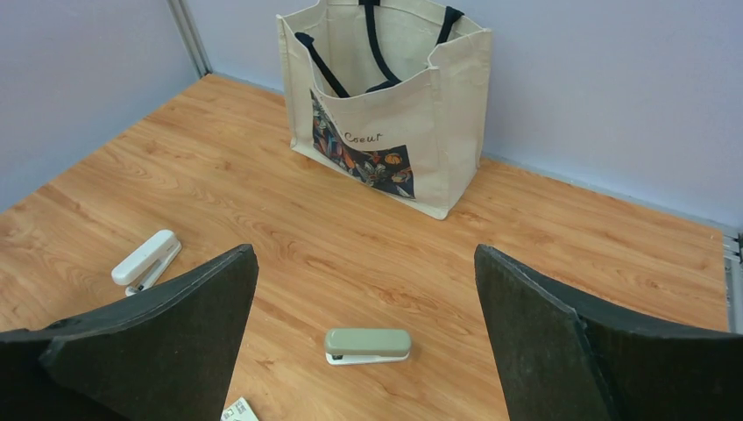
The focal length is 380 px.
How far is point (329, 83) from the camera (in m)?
0.552
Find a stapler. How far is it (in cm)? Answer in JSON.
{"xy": [357, 346], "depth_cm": 44.0}
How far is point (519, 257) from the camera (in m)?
0.567
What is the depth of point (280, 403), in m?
0.449
